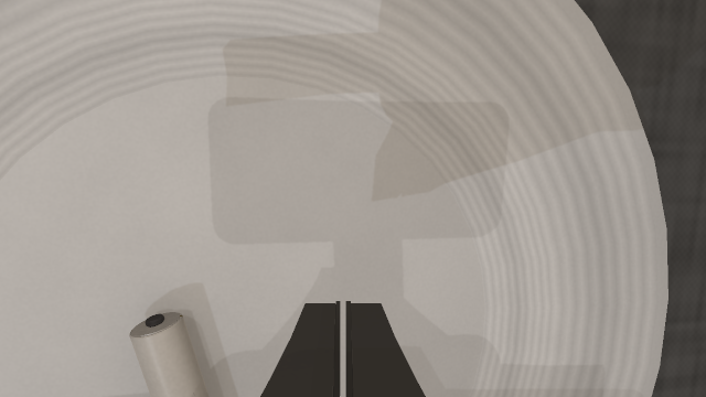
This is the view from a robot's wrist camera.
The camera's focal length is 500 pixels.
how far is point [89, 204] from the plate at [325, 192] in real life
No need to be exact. 5cm
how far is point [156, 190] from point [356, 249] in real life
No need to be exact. 5cm
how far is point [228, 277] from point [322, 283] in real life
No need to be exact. 2cm
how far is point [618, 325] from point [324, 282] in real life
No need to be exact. 7cm
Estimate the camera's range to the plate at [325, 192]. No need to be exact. 11cm
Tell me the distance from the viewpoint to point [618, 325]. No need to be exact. 13cm
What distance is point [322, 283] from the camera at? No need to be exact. 11cm
